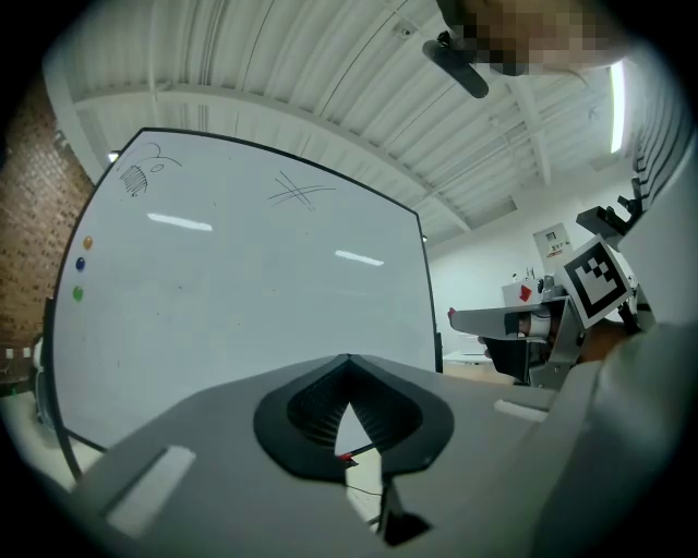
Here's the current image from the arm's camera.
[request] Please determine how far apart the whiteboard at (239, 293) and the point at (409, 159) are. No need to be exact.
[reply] 223 cm
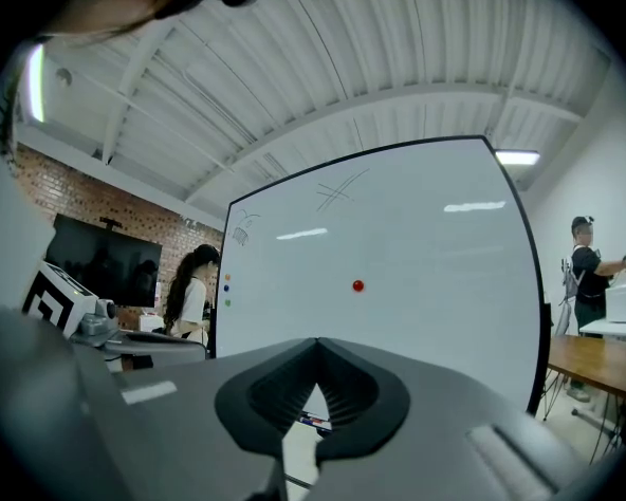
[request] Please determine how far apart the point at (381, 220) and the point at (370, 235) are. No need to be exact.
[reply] 5 cm
